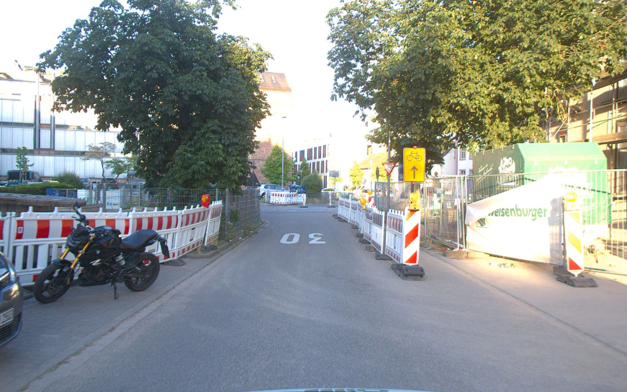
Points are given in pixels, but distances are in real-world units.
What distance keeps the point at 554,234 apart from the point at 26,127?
274 feet

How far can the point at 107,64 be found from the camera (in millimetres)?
16935

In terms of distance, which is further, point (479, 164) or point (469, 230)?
point (479, 164)

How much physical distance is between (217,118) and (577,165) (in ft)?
34.9

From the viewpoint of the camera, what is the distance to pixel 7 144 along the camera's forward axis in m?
77.5

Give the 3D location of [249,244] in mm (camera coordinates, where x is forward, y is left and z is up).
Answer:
(15446, 2018, -1451)

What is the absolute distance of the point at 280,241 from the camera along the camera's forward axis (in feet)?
53.7

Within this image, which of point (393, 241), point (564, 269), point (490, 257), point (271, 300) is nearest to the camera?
point (271, 300)

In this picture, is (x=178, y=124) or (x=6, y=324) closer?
(x=6, y=324)

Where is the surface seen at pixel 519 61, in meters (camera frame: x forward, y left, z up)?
(13.46, -5.12, 3.18)

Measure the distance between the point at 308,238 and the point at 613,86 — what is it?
37.8 ft

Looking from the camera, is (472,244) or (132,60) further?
(132,60)

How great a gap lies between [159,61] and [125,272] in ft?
28.0

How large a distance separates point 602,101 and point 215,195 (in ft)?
46.7

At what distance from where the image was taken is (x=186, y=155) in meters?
15.1

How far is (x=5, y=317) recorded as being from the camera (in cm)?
434

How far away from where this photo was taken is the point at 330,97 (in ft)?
56.2

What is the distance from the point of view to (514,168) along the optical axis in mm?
12457

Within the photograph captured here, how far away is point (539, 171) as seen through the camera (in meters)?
11.1

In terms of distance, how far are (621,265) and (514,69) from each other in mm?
5254

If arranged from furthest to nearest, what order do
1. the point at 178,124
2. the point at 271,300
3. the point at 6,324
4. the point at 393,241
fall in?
the point at 178,124 → the point at 393,241 → the point at 271,300 → the point at 6,324

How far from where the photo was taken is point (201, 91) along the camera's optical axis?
49.7 ft

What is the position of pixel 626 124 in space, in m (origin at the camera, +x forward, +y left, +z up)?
(17.82, -10.41, 2.21)
